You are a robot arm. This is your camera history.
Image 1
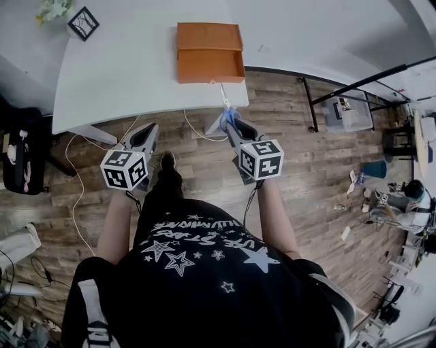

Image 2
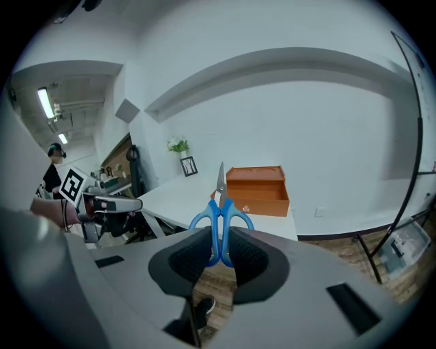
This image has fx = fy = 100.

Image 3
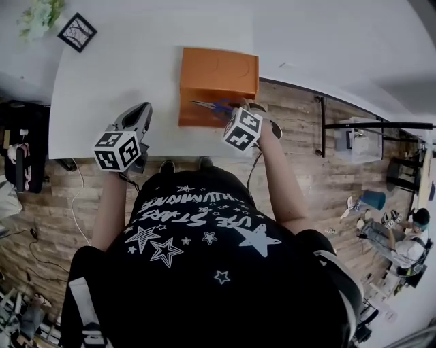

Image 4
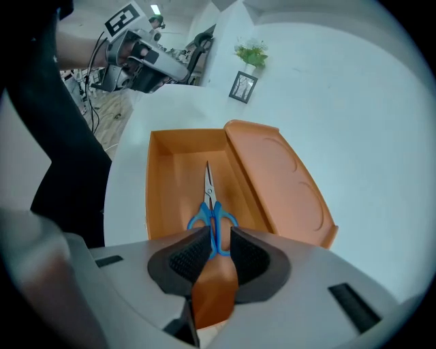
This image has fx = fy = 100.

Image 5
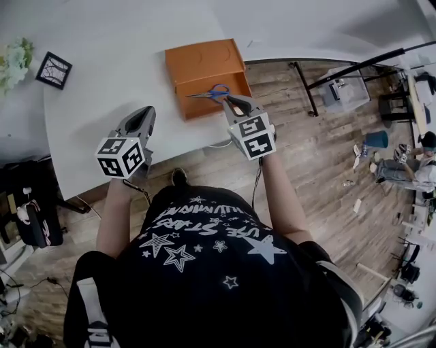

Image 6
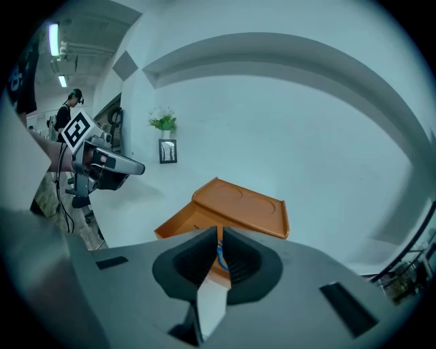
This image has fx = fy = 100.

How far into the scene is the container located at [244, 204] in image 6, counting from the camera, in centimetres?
Approx. 30.0 centimeters.

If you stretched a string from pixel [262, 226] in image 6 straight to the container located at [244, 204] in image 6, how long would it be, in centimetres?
Approx. 8.6 centimeters.

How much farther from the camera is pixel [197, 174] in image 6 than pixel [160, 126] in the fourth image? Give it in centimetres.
37.4 centimeters.

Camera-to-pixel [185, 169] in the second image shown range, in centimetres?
Approx. 94.5 centimeters.

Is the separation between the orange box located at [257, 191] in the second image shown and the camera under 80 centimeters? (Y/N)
Y.

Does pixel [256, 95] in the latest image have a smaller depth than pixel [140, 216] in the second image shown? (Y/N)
Y.

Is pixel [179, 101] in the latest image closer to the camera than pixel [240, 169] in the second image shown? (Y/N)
N.

